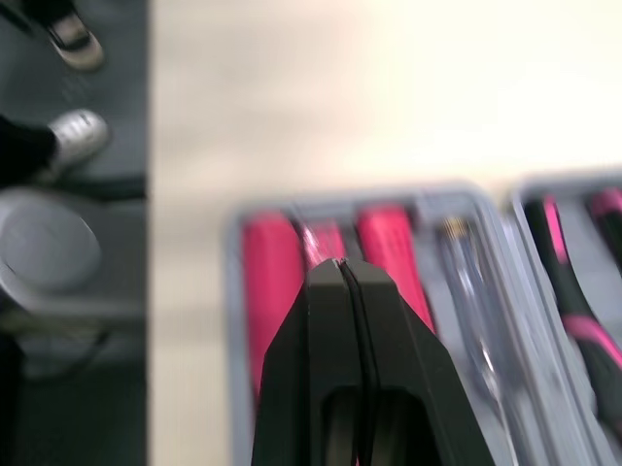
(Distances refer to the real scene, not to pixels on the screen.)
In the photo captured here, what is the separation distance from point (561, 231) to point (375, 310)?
0.448 ft

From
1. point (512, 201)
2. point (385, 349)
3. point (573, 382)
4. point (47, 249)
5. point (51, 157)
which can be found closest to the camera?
point (385, 349)

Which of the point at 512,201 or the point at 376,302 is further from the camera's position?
the point at 512,201

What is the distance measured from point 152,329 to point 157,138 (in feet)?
0.330

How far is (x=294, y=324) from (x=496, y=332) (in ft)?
0.385

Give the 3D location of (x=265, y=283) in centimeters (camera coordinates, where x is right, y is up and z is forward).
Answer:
(-1.8, -1.8, 14.6)

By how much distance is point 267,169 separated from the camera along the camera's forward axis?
0.198 m

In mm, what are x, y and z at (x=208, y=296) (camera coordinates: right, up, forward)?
(-47, -27, 173)

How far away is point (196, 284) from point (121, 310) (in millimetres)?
132

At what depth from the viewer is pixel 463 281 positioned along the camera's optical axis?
0.162 meters

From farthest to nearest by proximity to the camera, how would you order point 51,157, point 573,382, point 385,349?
1. point 51,157
2. point 573,382
3. point 385,349

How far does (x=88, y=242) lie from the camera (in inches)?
10.00

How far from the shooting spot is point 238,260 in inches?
6.18

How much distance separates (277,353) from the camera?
0.064 meters

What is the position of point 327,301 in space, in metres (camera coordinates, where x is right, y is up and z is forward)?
(0.003, -0.012, 0.071)

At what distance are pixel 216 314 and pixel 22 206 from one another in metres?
0.159

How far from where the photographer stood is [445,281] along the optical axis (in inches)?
6.54

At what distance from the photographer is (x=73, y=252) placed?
9.63 inches

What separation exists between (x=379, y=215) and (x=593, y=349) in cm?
9.9

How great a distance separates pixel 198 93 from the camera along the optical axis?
21.6cm

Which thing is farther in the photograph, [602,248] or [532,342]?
[602,248]

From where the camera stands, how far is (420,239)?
0.173 meters

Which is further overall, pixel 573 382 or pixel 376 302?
pixel 573 382
